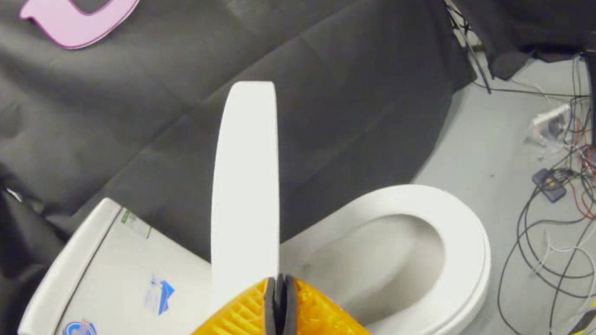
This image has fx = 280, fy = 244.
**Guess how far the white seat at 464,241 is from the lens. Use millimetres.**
Somewhere near 290 millimetres.

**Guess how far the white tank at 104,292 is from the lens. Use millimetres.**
Somewhere near 272 millimetres.

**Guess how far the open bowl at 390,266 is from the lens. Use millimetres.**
Somewhere near 479 millimetres.

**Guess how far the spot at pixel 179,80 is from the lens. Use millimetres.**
Somewhere near 576 millimetres.

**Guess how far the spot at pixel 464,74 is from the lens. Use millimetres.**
Somewhere near 1022 millimetres.

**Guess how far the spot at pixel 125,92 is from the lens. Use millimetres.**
Somewhere near 540 millimetres.

